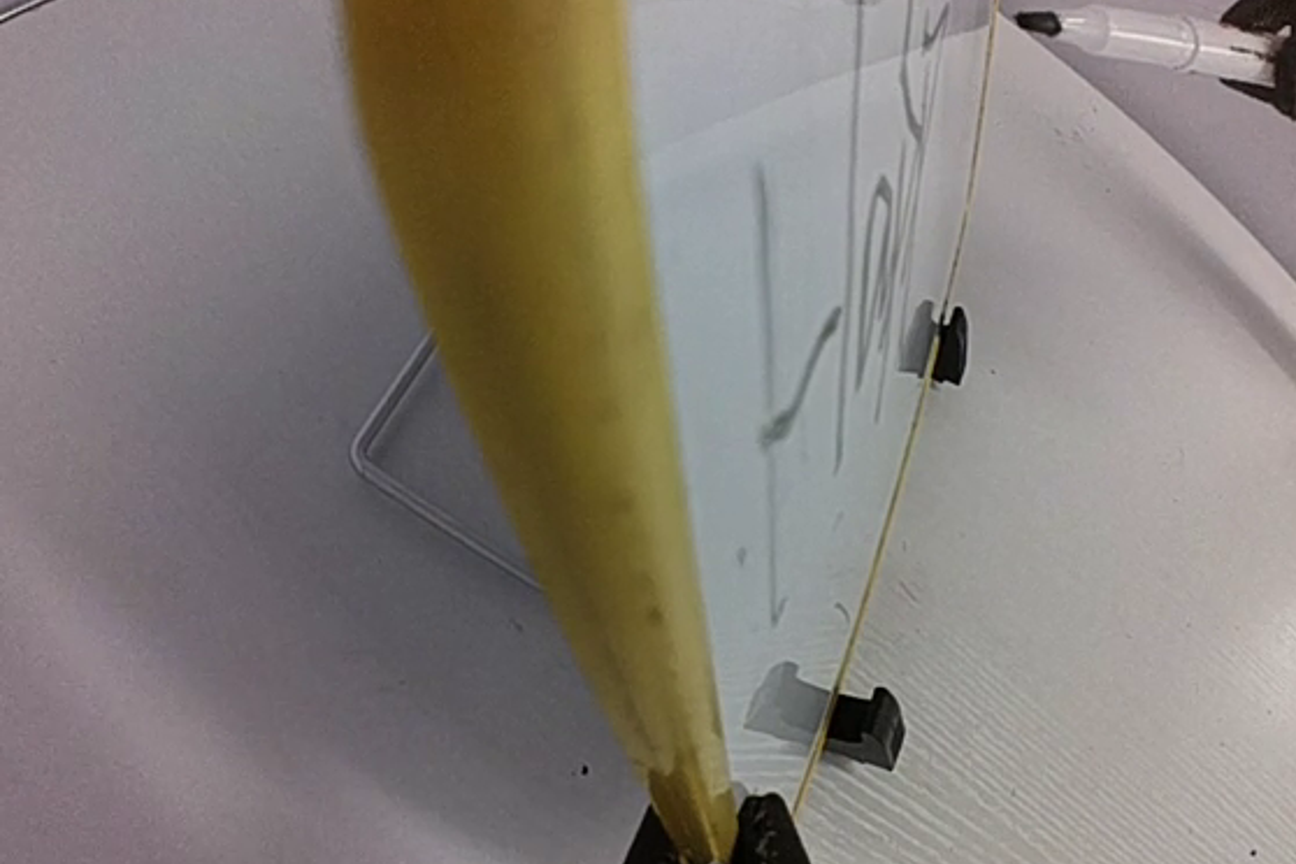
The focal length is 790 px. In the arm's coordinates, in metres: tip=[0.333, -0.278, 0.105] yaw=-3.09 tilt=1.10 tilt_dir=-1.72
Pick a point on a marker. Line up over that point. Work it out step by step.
Marker: at (1190, 45)
Spot straight below the gripper: (576, 861)
Error right in the picture: about 0.050 m
Error up in the picture: about 0.096 m
Picture right, in the arm's axes = (cos(yaw), sin(yaw)) = (cos(-3.09), sin(-3.09)) = (-0.999, -0.052)
Picture up, in the arm's axes = (-sin(yaw), cos(yaw)) = (0.052, -0.999)
Move = error right * picture right + error up * picture up = 0.050 * (-0.999, -0.052) + 0.096 * (0.052, -0.999) = (-0.045, -0.099) m
New position = tip + move = (0.333, -0.278) + (-0.045, -0.099) = (0.288, -0.377) m
Distance to move = sqrt((-0.045)^2 + (-0.099)^2) = 0.109 m
Lined up already (within 0.02 m)? 0.109 >= 0.02, so no
